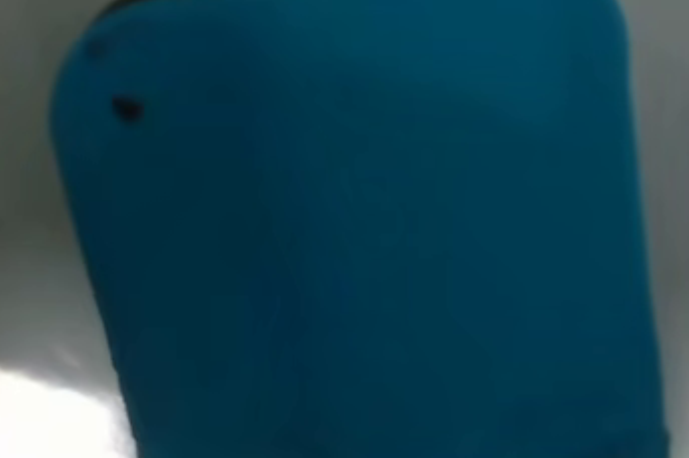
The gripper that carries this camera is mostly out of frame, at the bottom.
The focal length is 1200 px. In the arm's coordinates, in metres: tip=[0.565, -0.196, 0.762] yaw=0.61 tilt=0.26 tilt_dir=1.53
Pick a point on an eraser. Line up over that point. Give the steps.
Eraser: pixel (371, 253)
Going straight down, the gripper lands at: (411, 450)
Offset right in the image ≈ -0.005 m
Offset up in the image ≈ 0.023 m
Image right, in the arm's axes = (cos(yaw), sin(yaw)) = (cos(0.61), sin(0.61)) = (0.820, 0.573)
Image up, in the arm's axes = (-sin(yaw), cos(yaw)) = (-0.573, 0.820)
Move = offset right × image right + offset up × image up = -0.005 × (0.820, 0.573) + 0.023 × (-0.573, 0.820) = (-0.017, 0.016) m
Goal = tip + move = (0.565, -0.196) + (-0.017, 0.016) = (0.548, -0.180) m
Length of the move = √((-0.017)² + 0.016²) = 0.023 m
Already lined up (within 0.02 m)? 0.023 ≥ 0.02, so no
